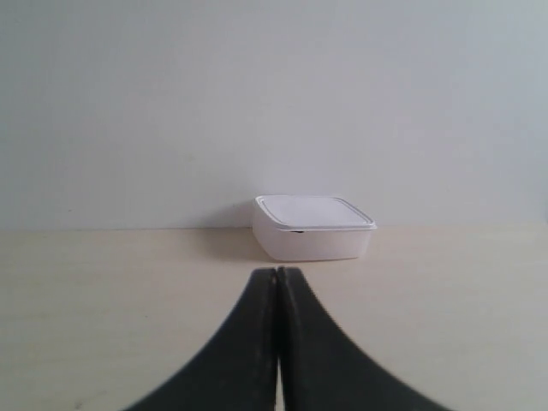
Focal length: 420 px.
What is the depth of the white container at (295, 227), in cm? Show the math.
Physical size: about 19.8 cm
Edges: (253, 228), (375, 228)
Size in the image = 375 - 253 = 122 px
Distance from the camera = focal length * physical size / size in the image = 420 * 19.8 / 122 = 68.2 cm
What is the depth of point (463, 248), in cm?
79.4
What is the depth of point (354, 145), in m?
0.746
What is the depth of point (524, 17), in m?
0.751
